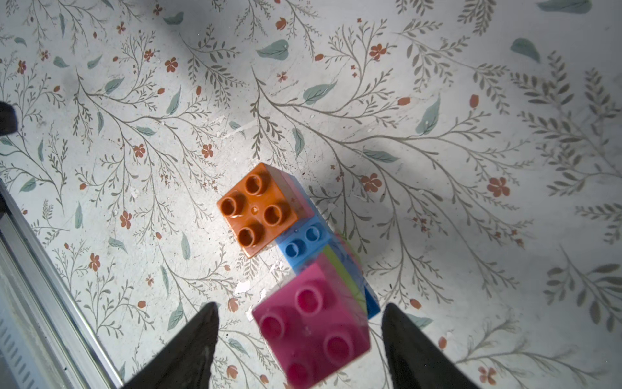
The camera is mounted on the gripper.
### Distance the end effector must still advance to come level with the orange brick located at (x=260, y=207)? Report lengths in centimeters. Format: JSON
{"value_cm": 2.5}

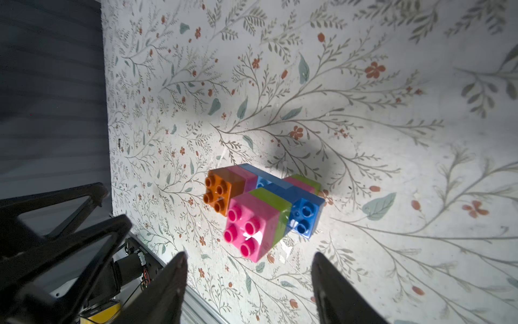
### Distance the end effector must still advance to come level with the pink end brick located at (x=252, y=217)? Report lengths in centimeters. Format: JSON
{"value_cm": 2.7}

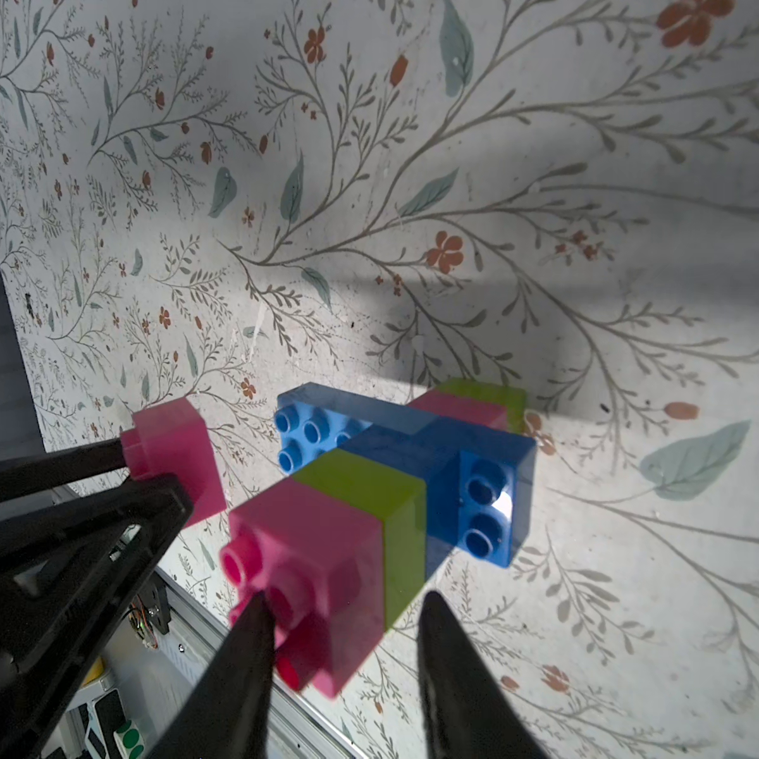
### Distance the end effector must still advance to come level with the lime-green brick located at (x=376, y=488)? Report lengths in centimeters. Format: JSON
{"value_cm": 2.0}

